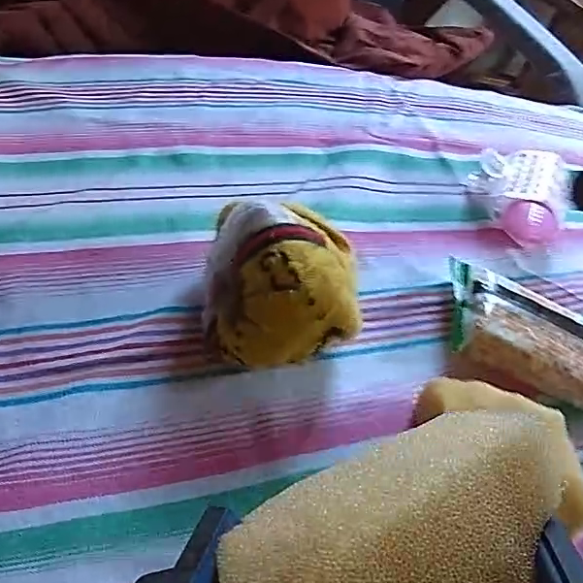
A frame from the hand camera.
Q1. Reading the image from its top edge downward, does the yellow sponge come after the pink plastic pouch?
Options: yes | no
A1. yes

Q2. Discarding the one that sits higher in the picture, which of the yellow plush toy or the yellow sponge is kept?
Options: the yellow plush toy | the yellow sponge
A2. the yellow sponge

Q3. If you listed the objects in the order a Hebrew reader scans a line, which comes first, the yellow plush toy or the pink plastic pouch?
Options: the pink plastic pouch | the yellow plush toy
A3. the pink plastic pouch

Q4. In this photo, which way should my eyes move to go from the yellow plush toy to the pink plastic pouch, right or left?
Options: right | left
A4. right

